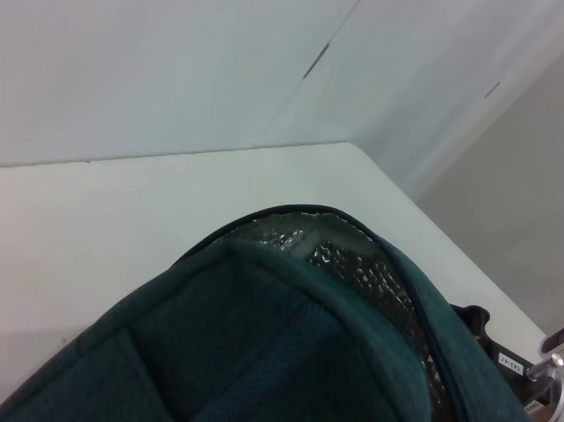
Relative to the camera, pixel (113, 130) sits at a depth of 477 millimetres.
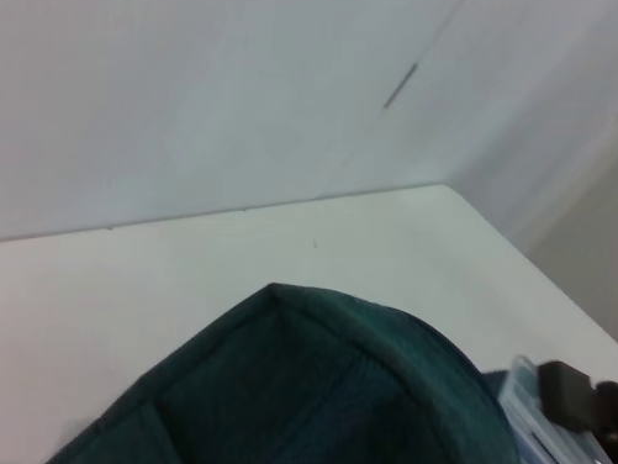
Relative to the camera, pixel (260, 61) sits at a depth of 445 millimetres.
